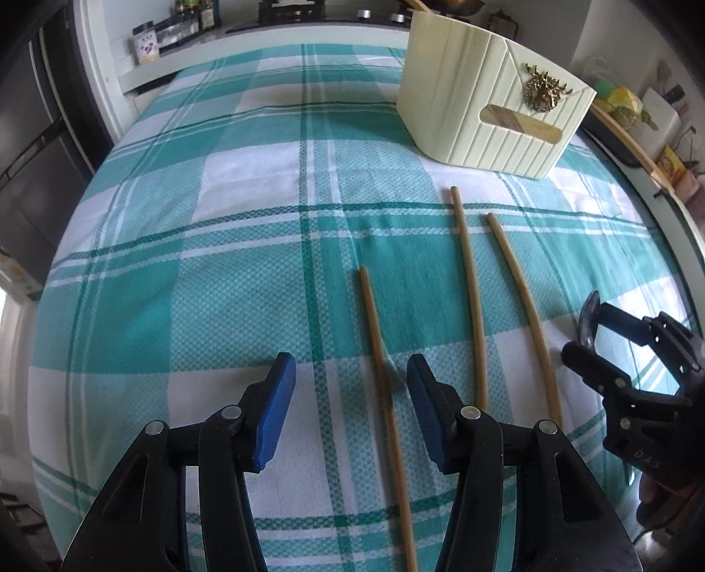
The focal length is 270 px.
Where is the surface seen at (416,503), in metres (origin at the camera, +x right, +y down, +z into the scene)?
(0.030, 0.098, 0.095)

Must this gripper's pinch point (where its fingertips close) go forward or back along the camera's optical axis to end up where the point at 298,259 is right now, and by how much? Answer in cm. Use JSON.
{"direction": "forward", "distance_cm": 1.9}

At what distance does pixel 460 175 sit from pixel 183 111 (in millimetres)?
336

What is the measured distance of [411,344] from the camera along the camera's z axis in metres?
0.131

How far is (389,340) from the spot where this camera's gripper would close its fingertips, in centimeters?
2.2

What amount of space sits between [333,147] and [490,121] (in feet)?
0.427

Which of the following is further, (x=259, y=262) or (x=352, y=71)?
(x=352, y=71)

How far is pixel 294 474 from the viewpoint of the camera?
0.324 feet

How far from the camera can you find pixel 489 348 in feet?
0.435

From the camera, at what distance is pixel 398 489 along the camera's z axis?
0.098 meters

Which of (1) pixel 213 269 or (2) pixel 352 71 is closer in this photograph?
(1) pixel 213 269

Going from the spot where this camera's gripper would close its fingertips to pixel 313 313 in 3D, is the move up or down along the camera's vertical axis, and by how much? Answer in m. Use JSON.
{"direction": "up", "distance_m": 0.023}

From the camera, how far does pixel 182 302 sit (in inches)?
5.19

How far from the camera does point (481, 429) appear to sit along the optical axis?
67 millimetres

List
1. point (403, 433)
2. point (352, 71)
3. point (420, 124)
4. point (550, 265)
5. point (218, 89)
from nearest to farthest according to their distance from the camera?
point (403, 433) → point (550, 265) → point (420, 124) → point (218, 89) → point (352, 71)

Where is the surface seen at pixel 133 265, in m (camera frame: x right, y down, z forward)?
(-0.146, -0.018, 0.140)

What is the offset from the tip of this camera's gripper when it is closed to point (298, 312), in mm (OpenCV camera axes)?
(-26, -24, 4)

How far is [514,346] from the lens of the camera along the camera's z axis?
133 millimetres

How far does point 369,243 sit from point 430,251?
1.46 inches

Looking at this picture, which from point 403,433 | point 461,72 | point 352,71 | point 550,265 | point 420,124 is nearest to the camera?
point 403,433

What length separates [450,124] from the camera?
170 millimetres

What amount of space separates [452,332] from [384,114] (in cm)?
23.2

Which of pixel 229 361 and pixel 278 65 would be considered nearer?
pixel 229 361

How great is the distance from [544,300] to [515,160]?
0.136m

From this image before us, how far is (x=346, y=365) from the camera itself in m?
0.124

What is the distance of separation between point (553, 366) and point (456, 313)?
76mm

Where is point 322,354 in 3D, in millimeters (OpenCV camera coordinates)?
(-13, 30, 126)
